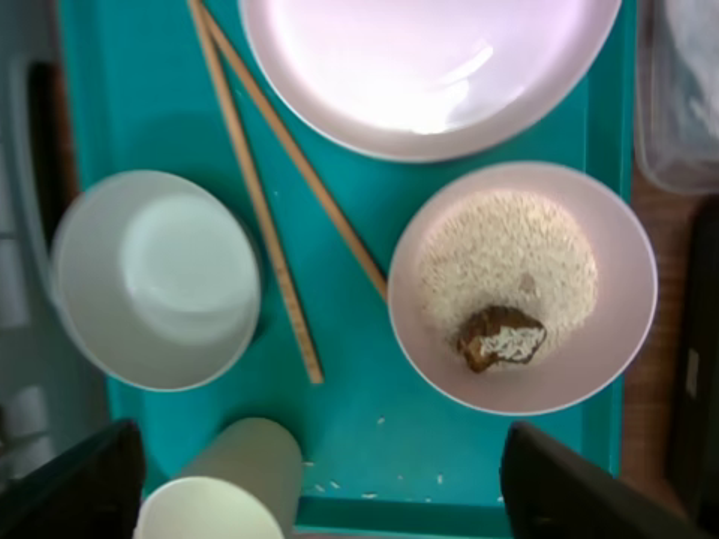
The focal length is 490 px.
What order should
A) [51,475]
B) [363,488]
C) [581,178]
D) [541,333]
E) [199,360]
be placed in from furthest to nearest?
[363,488] > [199,360] > [541,333] > [581,178] > [51,475]

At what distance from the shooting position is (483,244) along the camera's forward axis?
26.0 centimetres

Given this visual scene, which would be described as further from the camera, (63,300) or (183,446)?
(183,446)

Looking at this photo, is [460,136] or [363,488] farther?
[363,488]

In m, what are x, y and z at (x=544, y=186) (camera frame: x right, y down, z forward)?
(0.088, -0.040, 0.239)

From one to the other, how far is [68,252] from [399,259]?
18.1cm

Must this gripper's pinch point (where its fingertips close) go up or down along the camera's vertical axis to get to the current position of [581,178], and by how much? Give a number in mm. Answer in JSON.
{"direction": "up", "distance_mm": 75}

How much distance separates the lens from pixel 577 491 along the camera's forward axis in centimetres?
7.1

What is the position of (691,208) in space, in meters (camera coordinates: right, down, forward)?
(0.171, -0.031, 0.263)

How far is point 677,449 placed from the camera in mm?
275

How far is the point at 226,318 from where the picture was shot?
292 mm

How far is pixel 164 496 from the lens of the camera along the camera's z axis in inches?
9.07

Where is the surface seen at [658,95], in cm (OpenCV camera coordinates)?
(14.4, -8.5, 24.6)

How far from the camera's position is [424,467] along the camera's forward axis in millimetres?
302

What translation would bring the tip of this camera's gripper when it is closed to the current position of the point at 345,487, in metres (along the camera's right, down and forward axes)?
(-0.002, 0.104, 0.215)

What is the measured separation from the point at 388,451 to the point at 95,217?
0.221m

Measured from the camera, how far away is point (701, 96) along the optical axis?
0.773 feet

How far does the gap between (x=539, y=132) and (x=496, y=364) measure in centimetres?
12.5

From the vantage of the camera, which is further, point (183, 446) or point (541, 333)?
point (183, 446)

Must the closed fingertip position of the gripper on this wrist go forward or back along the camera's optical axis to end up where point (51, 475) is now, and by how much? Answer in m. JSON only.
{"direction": "back", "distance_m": 0.029}

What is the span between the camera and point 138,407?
316 millimetres

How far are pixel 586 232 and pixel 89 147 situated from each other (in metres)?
0.283

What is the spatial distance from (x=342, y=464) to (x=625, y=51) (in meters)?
0.274

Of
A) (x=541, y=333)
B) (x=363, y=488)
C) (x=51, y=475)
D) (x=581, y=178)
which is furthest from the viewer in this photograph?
(x=363, y=488)

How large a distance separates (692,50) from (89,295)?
332 mm

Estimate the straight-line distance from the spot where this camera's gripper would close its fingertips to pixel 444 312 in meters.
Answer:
0.179

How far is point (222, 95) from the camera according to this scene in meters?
0.268
